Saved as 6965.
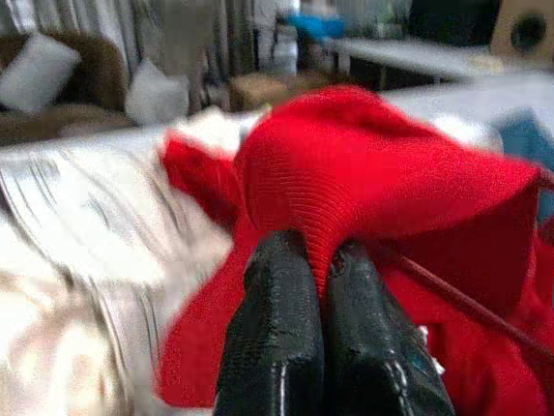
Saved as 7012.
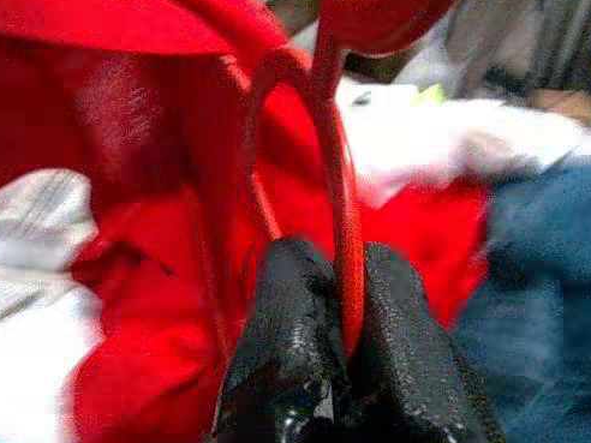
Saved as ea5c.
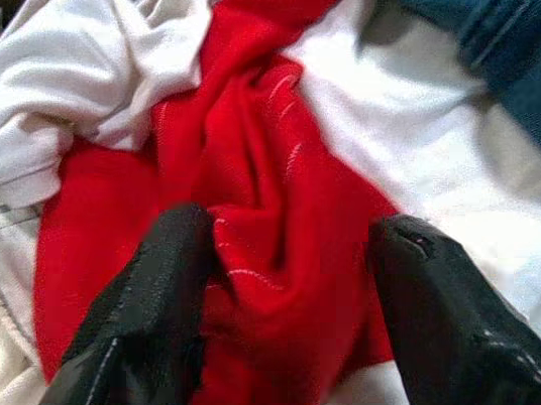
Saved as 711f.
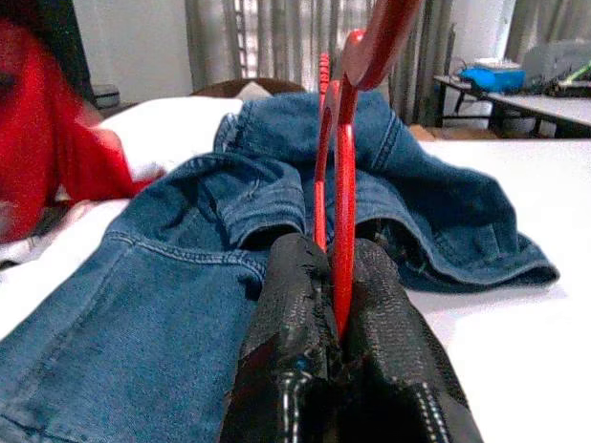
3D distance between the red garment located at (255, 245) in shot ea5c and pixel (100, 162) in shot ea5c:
98mm
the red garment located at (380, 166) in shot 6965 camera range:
96mm
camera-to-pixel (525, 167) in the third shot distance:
125mm
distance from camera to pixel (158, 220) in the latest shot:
303mm
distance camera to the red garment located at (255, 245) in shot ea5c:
95mm
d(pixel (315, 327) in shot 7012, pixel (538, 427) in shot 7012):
195mm
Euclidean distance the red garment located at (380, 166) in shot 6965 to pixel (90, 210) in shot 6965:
306mm
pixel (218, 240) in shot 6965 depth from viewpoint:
362mm
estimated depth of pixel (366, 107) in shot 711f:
305mm
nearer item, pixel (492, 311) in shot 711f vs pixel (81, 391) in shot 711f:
Pixel (81, 391) in shot 711f
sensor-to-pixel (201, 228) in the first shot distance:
369mm
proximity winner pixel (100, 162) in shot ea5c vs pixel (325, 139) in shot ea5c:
Pixel (325, 139) in shot ea5c
